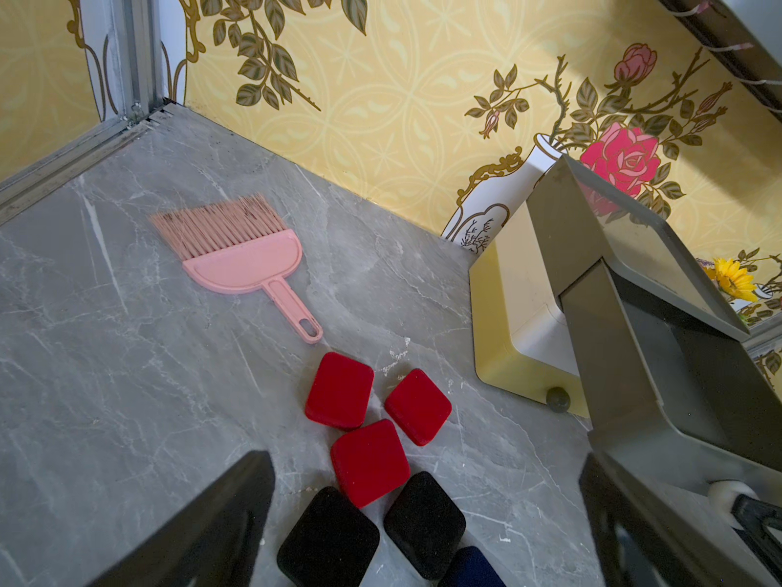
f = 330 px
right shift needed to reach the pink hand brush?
No.
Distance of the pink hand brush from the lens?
35.6cm.
